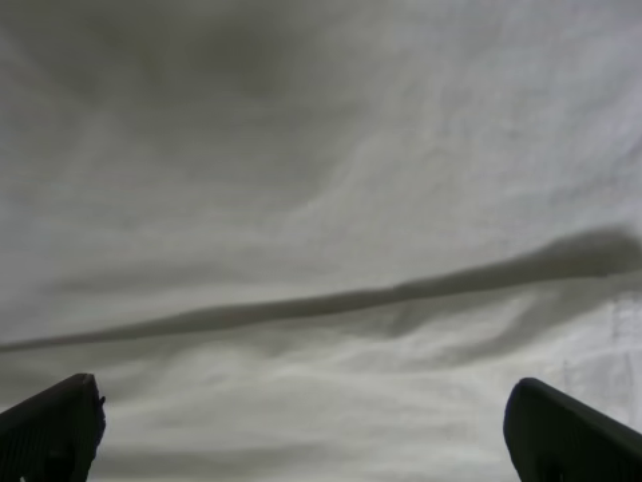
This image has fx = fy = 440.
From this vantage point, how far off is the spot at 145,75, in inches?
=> about 7.1in
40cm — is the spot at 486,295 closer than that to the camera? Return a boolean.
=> true
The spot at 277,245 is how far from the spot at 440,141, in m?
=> about 0.079m
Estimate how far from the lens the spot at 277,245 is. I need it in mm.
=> about 188mm
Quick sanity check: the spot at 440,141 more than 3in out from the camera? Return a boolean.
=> true
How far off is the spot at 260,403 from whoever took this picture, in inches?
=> about 8.2in
